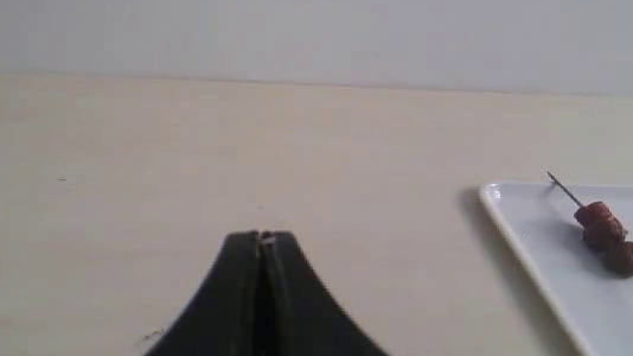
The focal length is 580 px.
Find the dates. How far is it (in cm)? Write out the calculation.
Pixel: (607, 235)
Opposite edges: (597, 220), (610, 248)
Span in pixels = sqrt((610 - 597)**2 + (248 - 220)**2) = 31 px
True span ~ 2.4 cm
Depth = focal length * true span / span in pixels = 580 * 2.4 / 31 = 44.9 cm
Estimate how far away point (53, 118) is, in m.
0.594
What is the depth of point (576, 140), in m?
0.647
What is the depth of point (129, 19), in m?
0.644
